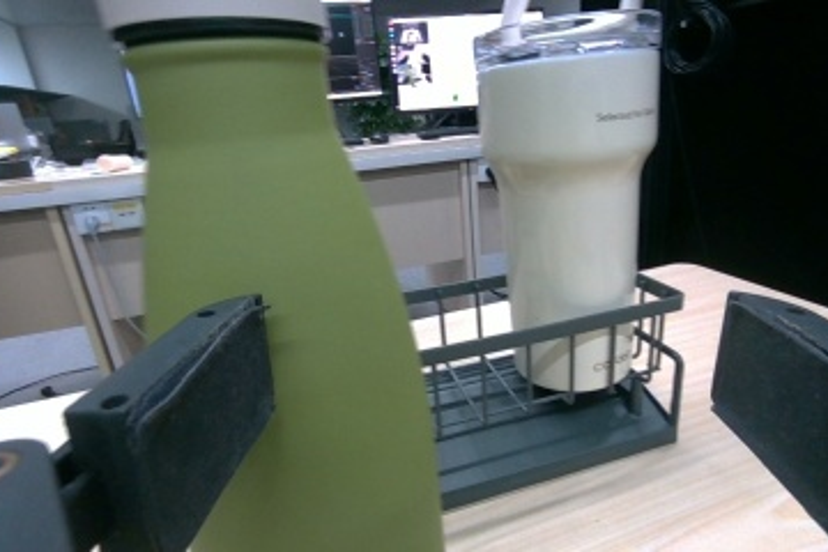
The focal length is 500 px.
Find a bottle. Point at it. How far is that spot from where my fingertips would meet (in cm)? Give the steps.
Where the fingertips would meet: at (498, 304), depth ≈ 11.2 cm
Bottle: at (284, 288), depth ≈ 10.4 cm
Ahead = object depth - fingertip depth = 10.4 - 11.2 = -0.8 cm
Right of the fingertips ≈ -4.6 cm
Down from the fingertips ≈ -0.4 cm
Distance = √(ahead² + right² + down²) = √((-0.8)² + (-4.6)² + (-0.4)²) = 4.7 cm
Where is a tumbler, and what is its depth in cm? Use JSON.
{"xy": [569, 196], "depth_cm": 26.3}
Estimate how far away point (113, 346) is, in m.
1.48
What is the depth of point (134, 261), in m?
1.43
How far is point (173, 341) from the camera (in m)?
0.07
